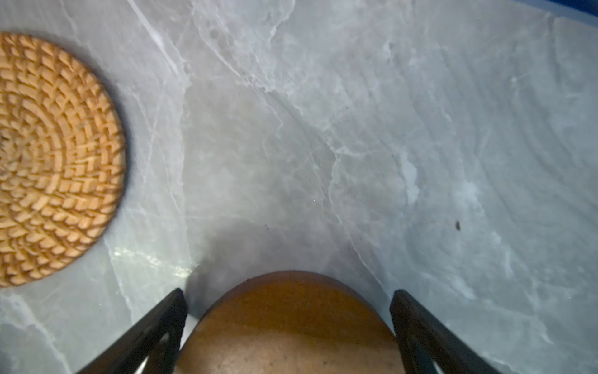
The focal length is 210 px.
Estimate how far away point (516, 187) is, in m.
0.106
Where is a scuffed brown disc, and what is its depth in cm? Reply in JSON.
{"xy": [61, 131], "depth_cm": 9.7}
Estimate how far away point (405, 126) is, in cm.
10.5
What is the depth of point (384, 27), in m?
0.106
